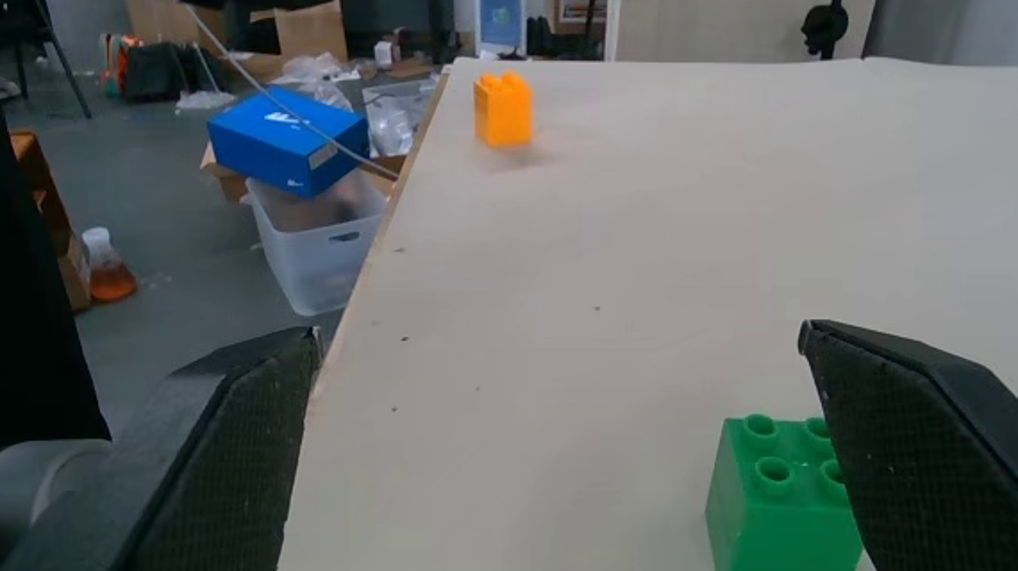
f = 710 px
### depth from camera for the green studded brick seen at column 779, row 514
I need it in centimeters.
16.5 cm

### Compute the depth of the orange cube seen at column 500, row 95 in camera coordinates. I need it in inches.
18.2 in

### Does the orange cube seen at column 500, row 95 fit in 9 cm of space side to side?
Yes

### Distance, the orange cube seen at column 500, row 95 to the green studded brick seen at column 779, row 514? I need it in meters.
0.354 m

